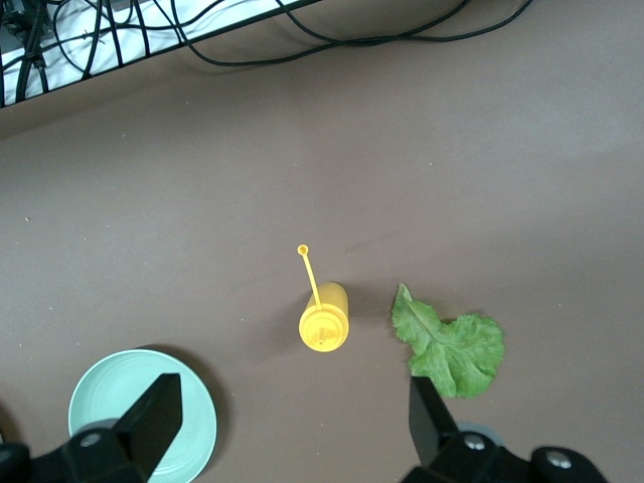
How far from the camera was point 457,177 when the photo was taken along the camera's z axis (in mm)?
493

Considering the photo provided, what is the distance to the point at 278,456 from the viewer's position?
52.4cm

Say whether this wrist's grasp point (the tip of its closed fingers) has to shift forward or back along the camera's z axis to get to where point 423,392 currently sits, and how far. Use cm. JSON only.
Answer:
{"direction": "back", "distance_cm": 3.1}

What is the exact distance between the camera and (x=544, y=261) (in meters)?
0.491

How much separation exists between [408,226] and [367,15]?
27.3 cm

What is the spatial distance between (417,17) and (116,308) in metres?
0.549

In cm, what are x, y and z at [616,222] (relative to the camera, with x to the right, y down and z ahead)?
(36.6, -2.6, 48.4)

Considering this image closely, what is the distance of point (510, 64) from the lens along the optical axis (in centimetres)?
48.3

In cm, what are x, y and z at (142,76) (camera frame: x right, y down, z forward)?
(-24.1, -22.0, 51.0)

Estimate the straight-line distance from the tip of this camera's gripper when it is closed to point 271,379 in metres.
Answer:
0.381

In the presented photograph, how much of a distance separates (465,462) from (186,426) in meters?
0.519

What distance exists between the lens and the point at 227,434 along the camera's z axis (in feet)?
1.726

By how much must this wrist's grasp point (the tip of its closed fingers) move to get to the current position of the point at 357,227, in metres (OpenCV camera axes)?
(0.053, -0.079, 0.339)

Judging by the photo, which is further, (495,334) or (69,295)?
(69,295)

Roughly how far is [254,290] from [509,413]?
37.1cm

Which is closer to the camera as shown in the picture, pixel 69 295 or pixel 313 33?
pixel 313 33

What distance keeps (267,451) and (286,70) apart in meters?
0.505

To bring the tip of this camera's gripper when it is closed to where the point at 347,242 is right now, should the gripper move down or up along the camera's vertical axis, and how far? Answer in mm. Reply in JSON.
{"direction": "up", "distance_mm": 61}

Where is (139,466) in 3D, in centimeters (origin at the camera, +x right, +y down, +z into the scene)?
(-5.5, 6.6, 11.4)

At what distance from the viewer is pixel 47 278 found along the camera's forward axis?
1.738 ft

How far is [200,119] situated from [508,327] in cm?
48.3

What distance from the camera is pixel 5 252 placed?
1.744 ft

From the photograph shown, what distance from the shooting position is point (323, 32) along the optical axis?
1.620 ft

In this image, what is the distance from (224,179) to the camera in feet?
1.672

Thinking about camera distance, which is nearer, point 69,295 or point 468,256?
point 468,256
